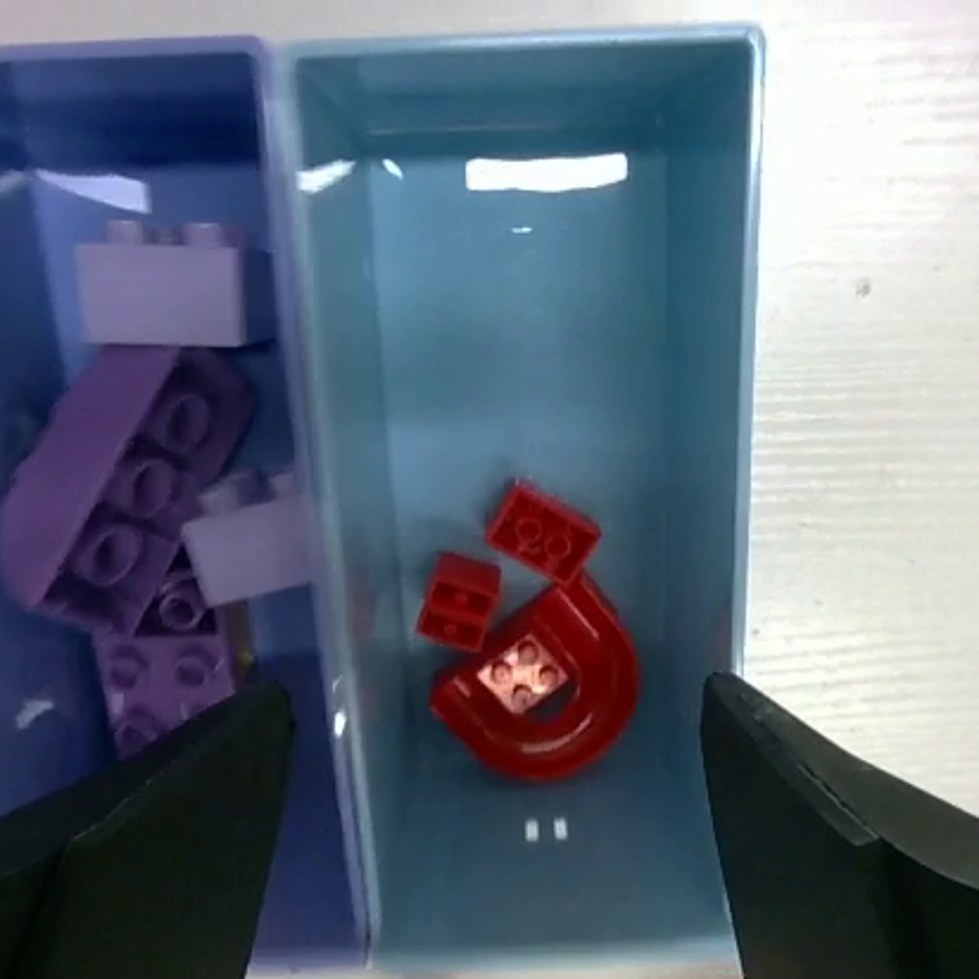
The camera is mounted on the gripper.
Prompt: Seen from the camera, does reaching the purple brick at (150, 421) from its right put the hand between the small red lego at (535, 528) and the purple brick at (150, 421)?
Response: Yes

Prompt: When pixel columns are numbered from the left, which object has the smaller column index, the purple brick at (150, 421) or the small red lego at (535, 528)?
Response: The purple brick

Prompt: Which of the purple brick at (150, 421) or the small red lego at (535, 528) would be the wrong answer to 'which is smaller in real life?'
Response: The purple brick

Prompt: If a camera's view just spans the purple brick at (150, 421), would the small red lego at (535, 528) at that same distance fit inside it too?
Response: Yes

